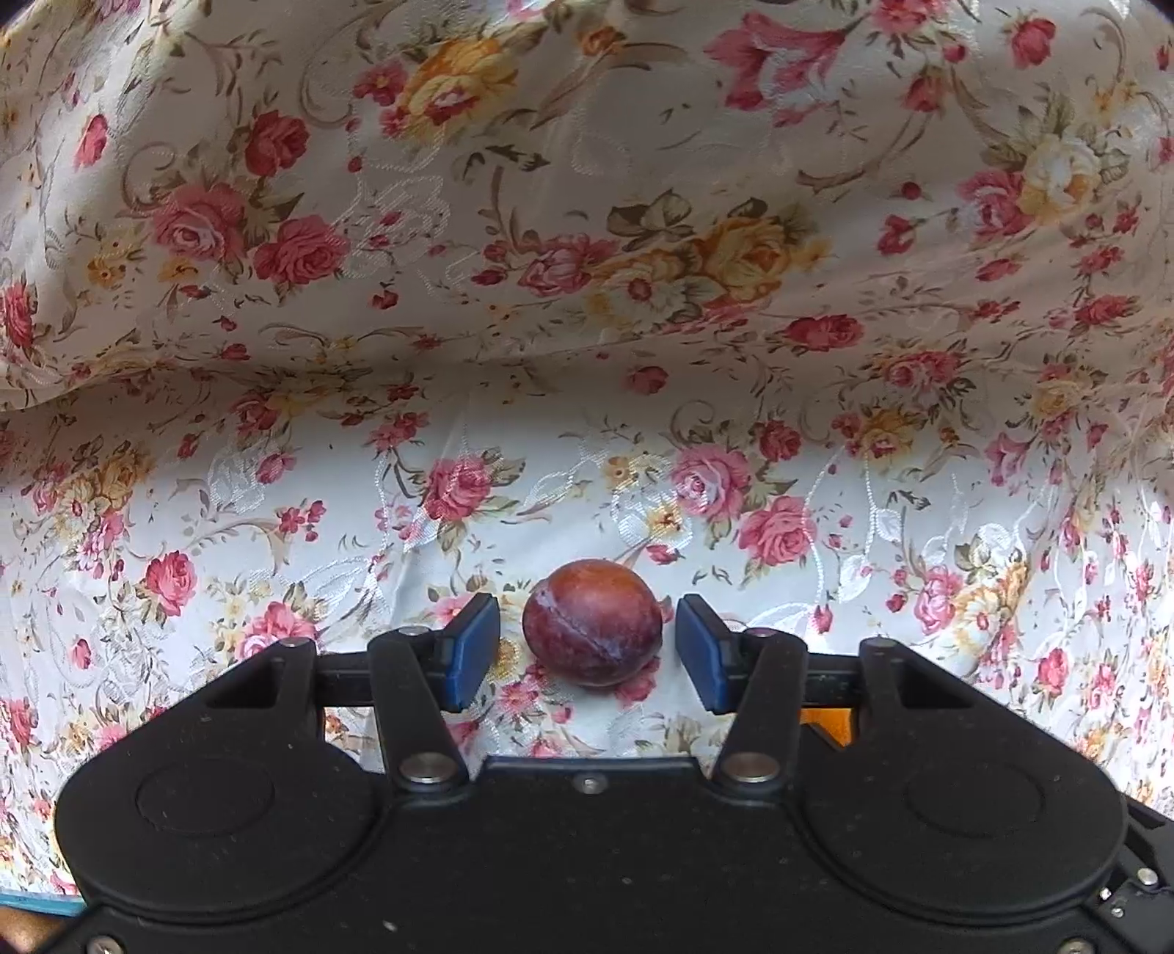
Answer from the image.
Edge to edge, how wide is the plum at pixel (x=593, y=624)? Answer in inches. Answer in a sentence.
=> The breadth of the plum at pixel (x=593, y=624) is about 1.4 inches.
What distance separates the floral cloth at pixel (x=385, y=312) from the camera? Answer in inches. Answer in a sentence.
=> In camera coordinates, the floral cloth at pixel (x=385, y=312) has a depth of 6.0 inches.
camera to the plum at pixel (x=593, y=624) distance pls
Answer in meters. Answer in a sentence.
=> Relative to the camera, the plum at pixel (x=593, y=624) sits at a depth of 0.141 meters.
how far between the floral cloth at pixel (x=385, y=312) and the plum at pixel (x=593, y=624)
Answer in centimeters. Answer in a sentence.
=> The floral cloth at pixel (x=385, y=312) and the plum at pixel (x=593, y=624) are 11.0 centimeters apart.
